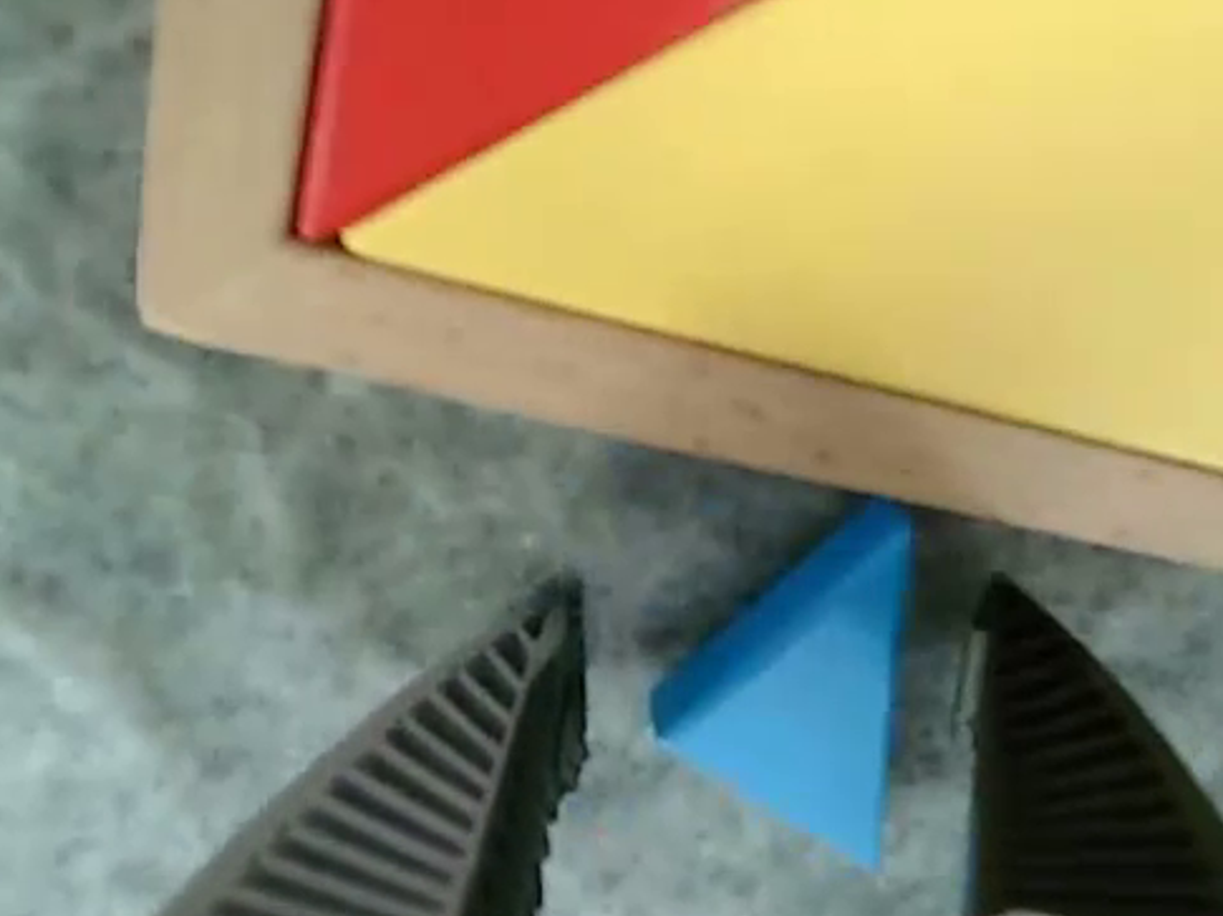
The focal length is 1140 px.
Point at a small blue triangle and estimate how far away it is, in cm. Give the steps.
Pixel: (798, 682)
Opposite edges: (682, 658), (893, 686)
Span in pixels = √((893 - 682)² + (686 - 658)²) = 213 px
True span ≈ 2.2 cm
Distance = focal length · true span / span in pixels = 1140 · 2.2 / 213 = 11.8 cm
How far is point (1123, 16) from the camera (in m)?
0.081
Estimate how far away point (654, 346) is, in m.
0.092
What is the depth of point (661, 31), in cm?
7.9
